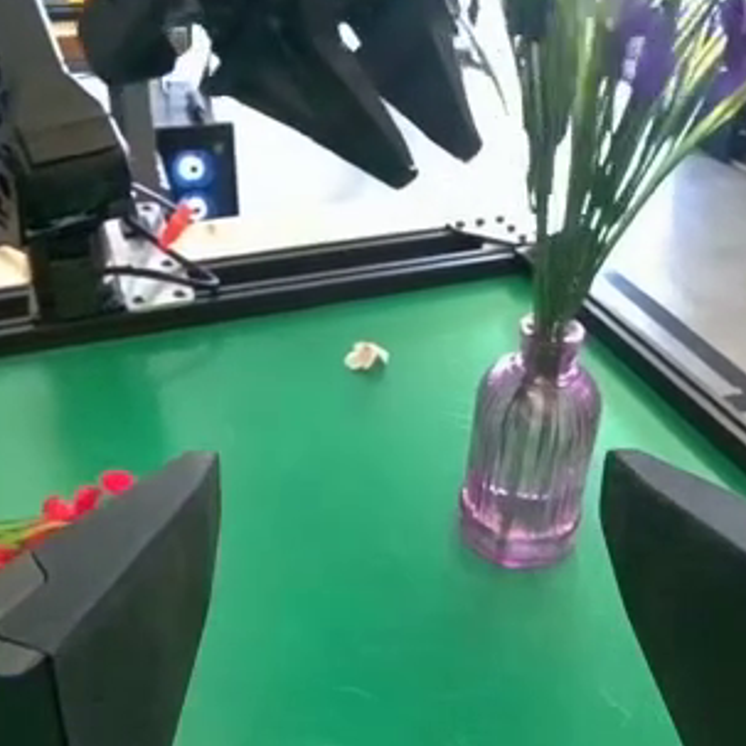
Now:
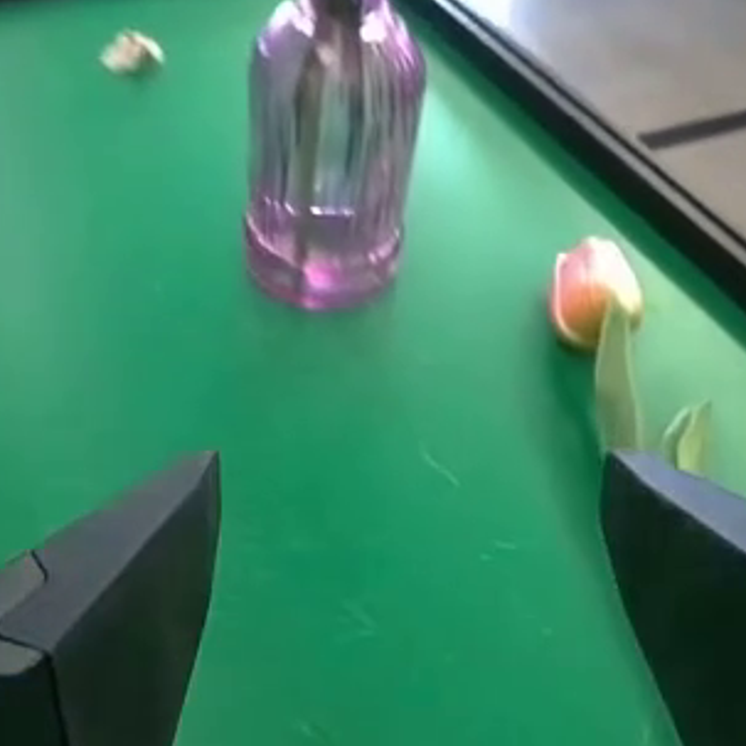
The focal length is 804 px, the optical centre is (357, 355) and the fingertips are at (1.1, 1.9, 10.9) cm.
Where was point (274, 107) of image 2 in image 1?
[491, 422]
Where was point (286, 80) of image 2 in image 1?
[501, 405]
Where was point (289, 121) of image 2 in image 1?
[501, 433]
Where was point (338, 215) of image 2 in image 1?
[535, 499]
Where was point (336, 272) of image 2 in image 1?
[531, 540]
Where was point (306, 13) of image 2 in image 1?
[519, 367]
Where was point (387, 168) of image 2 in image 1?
[573, 470]
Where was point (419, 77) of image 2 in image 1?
[597, 407]
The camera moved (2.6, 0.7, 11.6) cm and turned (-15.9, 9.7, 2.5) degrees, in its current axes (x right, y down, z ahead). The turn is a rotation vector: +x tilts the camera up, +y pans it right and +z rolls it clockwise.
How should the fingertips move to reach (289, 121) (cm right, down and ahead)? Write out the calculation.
Match in image 1: (501, 433)
Lens distortion: small
Without the rotation = (501, 433) rotated by (15.9, -9.7, -2.5) degrees = (362, 205)
Disparity in y = 205 − 121 = 84 px
Pixels from centre = 205 − 355 = -150 px
Depth = (focal length × move down − pixels from centre × move ahead) / disparity = (804 × 0.7 − (-150) × 11.6) / 84 = (562.8 − (-1740)) / 84 = 2302.8 / 84 = 27.4 cm
Right of the camera = (x − centre x) × depth / focal length = (289 − 357) × 27.4 / 804 = -2.3 cm
Down from the camera = (y − centre y) × depth / focal length = (121 − 355) × 27.4 / 804 = -8.0 cm
Offset = (right, down, depth) − fingertips = (-2.3, -8.0, 27.4) − (1.1, 1.9, 10.9) = (-3.4, -9.9, 16.5) cm
Between the fingers? no
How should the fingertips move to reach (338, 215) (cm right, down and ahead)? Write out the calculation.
Match in image 1: (535, 499)
Lens distortion: small
Without the rotation = (535, 499) rotated by (15.9, -9.7, -2.5) degrees = (395, 268)
Disparity in x = 395 − 338 = 57 px
Pixels from centre = 395 − 357 = 38 px
Depth = (focal length × move right − pixels from centre × move ahead) / disparity = (804 × 2.6 − 38 × 11.6) / 57 = (2090.4 − 440.8) / 57 = 1649.6 / 57 = 28.9 cm
Right of the camera = (x − centre x) × depth / focal length = (338 − 357) × 28.9 / 804 = -0.7 cm
Down from the camera = (y − centre y) × depth / focal length = (215 − 355) × 28.9 / 804 = -5.0 cm
Offset = (right, down, depth) − fingertips = (-0.7, -5.0, 28.9) − (1.1, 1.9, 10.9) = (-1.8, -6.9, 18.0) cm
Between the fingers? no
